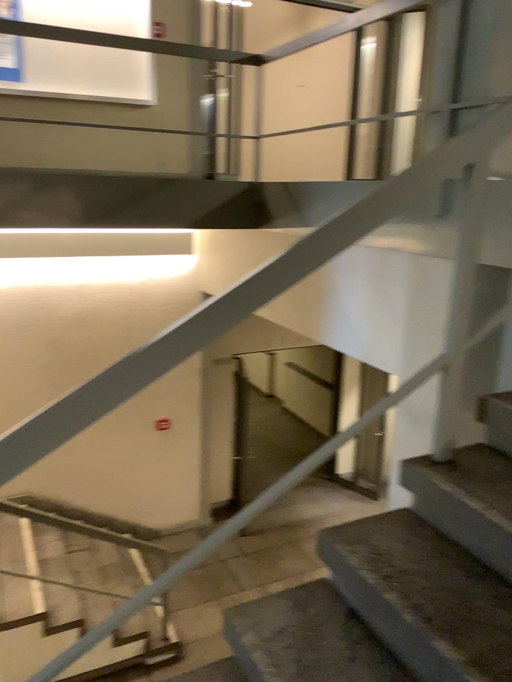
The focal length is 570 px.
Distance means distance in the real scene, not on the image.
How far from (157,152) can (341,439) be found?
316 cm

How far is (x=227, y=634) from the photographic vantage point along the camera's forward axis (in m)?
1.42

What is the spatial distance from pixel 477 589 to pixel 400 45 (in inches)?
96.3

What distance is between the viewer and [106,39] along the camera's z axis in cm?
368

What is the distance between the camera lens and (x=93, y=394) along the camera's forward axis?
3.87 feet

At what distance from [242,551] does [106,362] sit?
0.82 m

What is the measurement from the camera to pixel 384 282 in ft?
11.3

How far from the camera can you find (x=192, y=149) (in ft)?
13.8

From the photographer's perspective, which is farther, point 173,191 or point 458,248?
point 173,191

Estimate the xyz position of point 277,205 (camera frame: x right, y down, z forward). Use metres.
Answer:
(0.16, -0.91, 4.03)

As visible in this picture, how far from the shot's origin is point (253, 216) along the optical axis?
14.0 ft

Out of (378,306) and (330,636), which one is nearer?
(330,636)

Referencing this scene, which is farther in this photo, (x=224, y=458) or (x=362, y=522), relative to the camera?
(x=362, y=522)

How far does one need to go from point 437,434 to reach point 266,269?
71.2 inches

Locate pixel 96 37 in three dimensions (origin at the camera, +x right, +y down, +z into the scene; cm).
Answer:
(-103, -192, 367)

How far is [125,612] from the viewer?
4.48 feet

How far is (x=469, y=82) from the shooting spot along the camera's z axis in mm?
2533

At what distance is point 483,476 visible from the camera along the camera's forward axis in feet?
5.32

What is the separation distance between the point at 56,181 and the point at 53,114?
1.37 feet

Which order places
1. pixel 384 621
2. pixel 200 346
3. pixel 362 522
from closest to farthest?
pixel 200 346 < pixel 384 621 < pixel 362 522

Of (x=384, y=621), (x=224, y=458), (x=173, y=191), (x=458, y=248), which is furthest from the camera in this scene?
(x=173, y=191)

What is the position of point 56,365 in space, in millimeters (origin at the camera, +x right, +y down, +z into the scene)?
(-418, 66, 1192)

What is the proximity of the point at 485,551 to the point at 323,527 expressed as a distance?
1.45 ft
